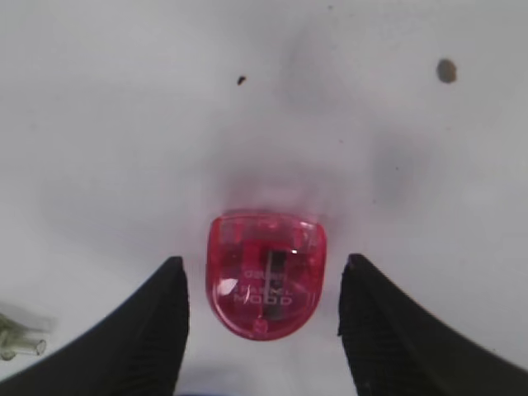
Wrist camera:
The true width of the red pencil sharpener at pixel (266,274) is 1.4 inches.
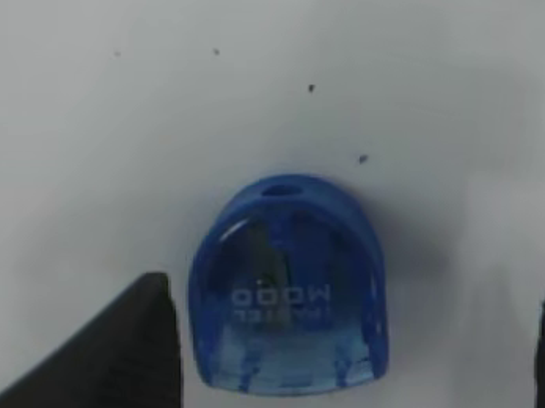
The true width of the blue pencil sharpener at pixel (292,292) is 1.4 inches.
